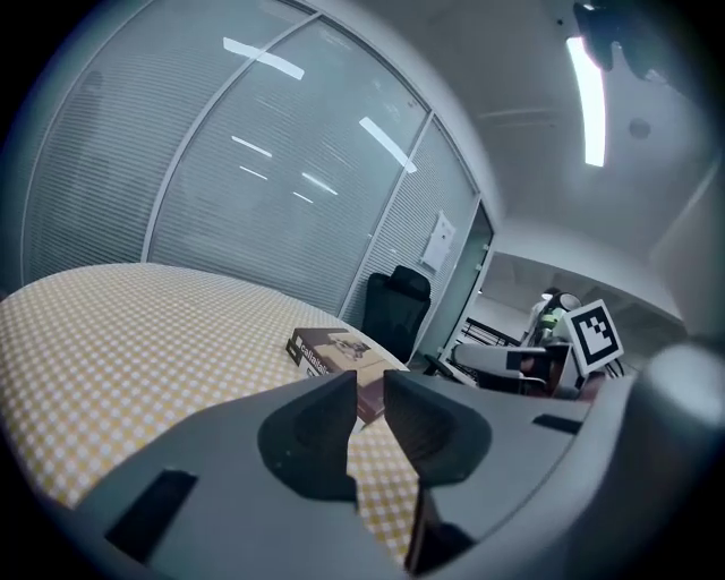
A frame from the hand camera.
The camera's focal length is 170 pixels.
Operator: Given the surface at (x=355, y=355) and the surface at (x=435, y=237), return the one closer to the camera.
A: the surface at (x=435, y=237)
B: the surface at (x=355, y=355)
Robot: B
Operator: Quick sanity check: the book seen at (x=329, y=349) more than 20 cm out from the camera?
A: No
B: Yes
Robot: B
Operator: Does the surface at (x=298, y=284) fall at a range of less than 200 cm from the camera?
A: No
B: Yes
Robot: B
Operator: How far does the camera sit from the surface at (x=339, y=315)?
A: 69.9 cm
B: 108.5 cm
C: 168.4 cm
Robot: B
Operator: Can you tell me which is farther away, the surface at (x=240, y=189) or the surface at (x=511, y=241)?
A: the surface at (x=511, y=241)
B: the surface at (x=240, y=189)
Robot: A
